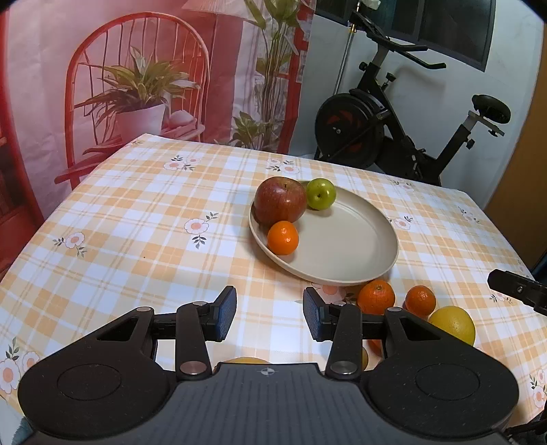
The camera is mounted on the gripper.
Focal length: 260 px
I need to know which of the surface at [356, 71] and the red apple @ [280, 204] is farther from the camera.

The surface at [356, 71].

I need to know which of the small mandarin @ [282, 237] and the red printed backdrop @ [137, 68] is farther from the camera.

The red printed backdrop.

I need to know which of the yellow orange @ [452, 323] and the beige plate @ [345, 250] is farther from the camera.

The beige plate.

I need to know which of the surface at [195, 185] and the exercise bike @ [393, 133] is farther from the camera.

The exercise bike @ [393, 133].

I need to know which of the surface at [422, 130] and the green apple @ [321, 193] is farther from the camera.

The surface at [422, 130].

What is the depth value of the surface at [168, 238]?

0.292 m.

